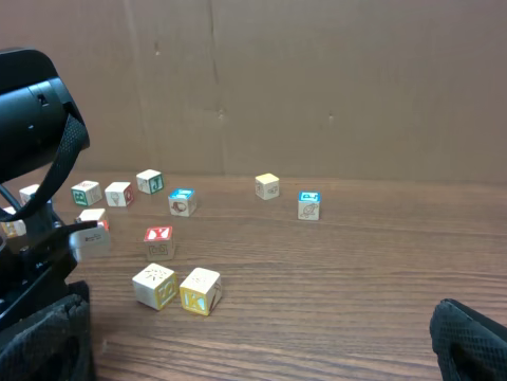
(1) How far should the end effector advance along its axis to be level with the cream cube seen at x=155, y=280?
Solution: The cream cube seen at x=155, y=280: 19.5 cm.
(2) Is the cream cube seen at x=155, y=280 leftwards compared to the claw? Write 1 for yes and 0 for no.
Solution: 1
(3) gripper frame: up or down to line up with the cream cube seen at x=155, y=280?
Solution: Move the gripper down.
